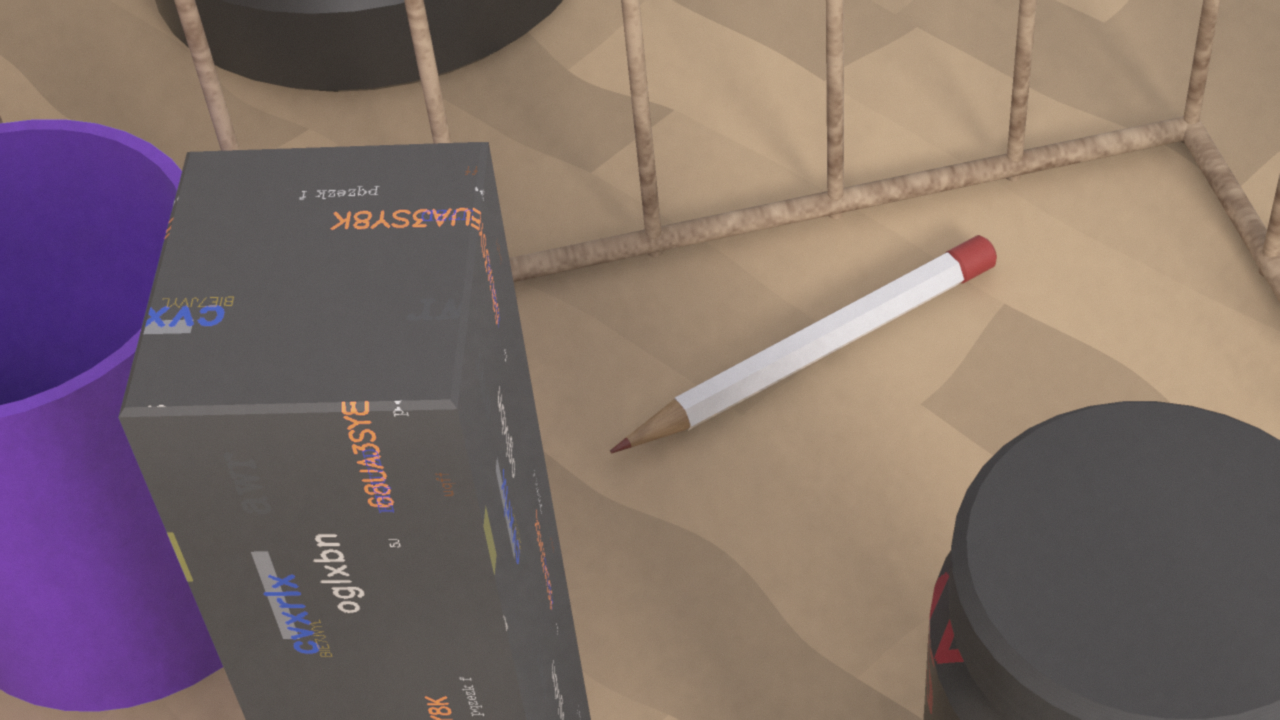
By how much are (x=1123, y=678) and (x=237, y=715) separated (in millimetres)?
228

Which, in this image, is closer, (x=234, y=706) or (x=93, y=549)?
(x=93, y=549)

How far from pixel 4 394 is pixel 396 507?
24.4 centimetres

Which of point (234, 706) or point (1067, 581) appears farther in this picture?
point (234, 706)

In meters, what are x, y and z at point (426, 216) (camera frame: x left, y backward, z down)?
(0.027, -0.253, -0.018)

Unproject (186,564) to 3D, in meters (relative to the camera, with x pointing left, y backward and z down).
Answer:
(0.058, -0.258, 0.026)

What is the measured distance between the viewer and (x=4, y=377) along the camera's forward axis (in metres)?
0.46

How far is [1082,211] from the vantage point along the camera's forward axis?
1.685ft

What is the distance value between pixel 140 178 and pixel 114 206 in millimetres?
16

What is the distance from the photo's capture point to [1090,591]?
0.899 feet

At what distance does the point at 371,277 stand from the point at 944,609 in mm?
102

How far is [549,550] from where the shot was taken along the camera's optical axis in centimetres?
31.5

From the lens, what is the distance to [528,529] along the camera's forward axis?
11.47 inches

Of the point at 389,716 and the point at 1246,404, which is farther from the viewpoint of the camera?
the point at 1246,404

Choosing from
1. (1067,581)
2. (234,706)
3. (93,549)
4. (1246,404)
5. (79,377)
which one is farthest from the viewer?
(1246,404)

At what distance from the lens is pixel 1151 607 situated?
272 millimetres

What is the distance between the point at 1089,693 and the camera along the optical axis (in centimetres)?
26.4

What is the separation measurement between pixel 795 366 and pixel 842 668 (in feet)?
0.26

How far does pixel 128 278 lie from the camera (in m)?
0.45

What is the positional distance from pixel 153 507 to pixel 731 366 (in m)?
0.15

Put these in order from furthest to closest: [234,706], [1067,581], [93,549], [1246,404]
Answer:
1. [1246,404]
2. [234,706]
3. [93,549]
4. [1067,581]

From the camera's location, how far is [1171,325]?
19.16 inches

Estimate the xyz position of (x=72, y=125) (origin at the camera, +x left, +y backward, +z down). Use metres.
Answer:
(0.116, -0.415, -0.048)
